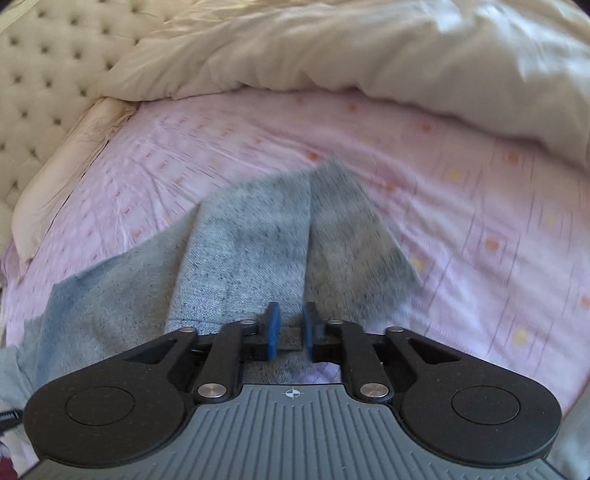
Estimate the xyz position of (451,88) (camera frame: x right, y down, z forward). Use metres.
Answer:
(0.127, -0.128, 0.163)

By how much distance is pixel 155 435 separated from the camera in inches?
1.56

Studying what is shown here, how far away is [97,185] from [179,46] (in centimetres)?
35.1

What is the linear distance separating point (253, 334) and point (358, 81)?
9.64 inches

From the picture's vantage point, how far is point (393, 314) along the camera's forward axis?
15.0 centimetres

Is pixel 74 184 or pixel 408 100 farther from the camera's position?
pixel 74 184

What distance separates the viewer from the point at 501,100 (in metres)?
0.138

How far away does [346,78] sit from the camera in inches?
9.05

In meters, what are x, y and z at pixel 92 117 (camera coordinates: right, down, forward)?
(-0.638, -0.422, 0.635)

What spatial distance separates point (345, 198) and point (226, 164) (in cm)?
15.6

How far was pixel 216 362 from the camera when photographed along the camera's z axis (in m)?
0.068

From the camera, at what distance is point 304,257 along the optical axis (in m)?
0.169

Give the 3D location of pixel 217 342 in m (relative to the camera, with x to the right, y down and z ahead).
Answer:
(-0.023, 0.029, 0.079)

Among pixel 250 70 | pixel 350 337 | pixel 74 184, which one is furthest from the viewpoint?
pixel 74 184

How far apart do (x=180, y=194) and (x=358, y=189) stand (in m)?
0.207

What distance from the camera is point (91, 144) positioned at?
638 millimetres

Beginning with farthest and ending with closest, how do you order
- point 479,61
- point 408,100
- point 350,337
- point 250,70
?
point 250,70 → point 408,100 → point 479,61 → point 350,337

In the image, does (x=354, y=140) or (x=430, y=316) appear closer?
(x=430, y=316)

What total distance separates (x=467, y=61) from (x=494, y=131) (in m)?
0.059

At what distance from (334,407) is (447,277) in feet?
0.427

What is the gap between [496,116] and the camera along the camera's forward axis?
14.9 centimetres

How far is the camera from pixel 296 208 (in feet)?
0.619
